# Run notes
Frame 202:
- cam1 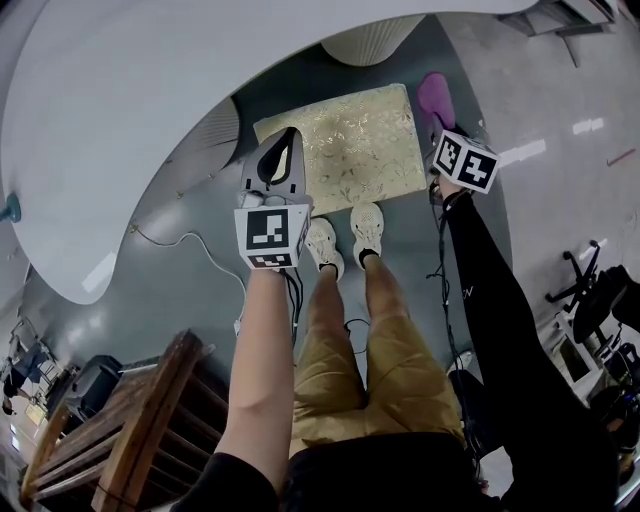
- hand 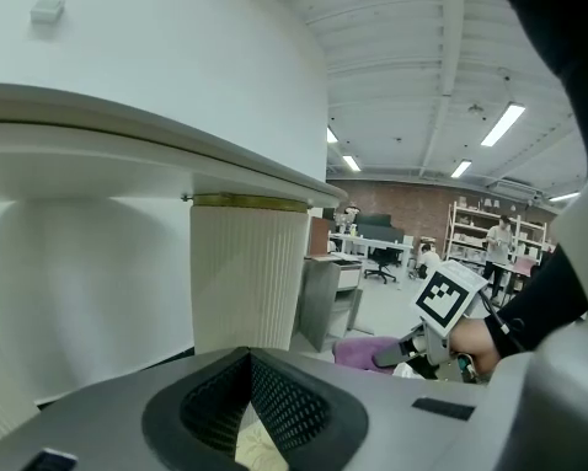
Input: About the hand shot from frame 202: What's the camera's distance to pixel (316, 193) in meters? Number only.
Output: 0.311
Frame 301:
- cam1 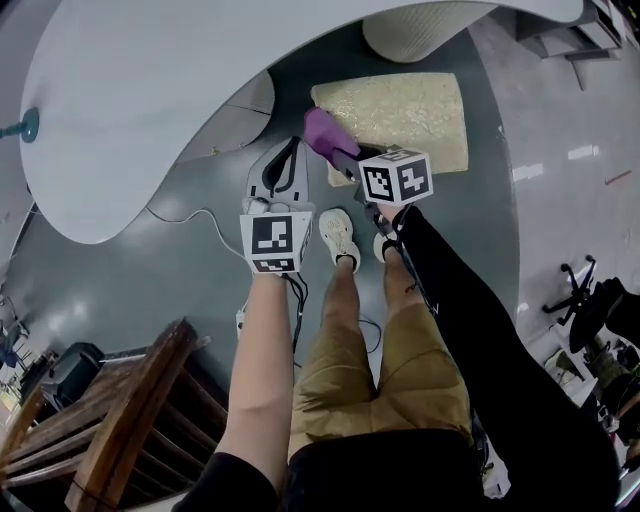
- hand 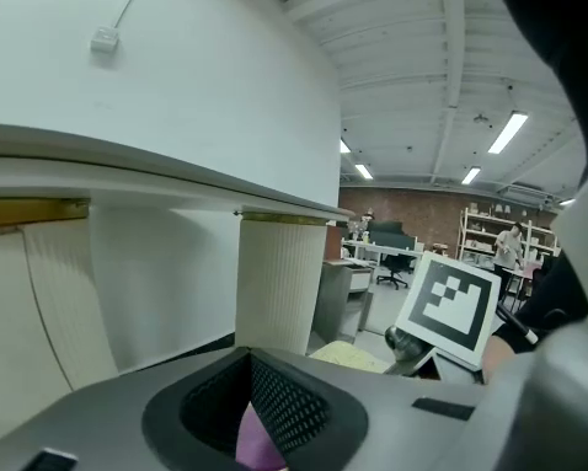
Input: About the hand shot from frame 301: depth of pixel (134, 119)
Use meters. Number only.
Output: 0.421
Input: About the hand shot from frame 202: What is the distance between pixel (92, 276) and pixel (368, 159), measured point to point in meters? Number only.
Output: 5.893
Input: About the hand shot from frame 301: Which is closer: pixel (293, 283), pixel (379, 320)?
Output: pixel (293, 283)
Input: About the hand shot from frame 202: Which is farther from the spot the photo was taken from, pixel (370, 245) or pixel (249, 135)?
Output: pixel (370, 245)
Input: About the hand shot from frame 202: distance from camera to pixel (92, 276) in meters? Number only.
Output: 0.321
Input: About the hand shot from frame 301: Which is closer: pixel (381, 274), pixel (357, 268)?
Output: pixel (357, 268)
